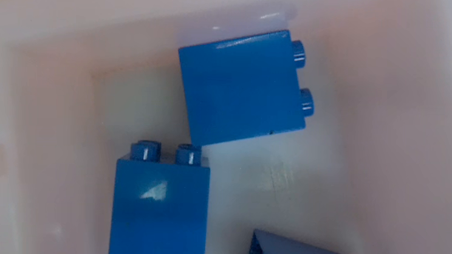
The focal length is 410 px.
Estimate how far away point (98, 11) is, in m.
0.094
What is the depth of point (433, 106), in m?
0.106
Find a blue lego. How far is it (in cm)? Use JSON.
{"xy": [239, 75], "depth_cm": 13.4}
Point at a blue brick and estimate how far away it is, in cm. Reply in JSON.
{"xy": [162, 191], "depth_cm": 13.4}
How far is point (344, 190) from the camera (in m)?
0.160
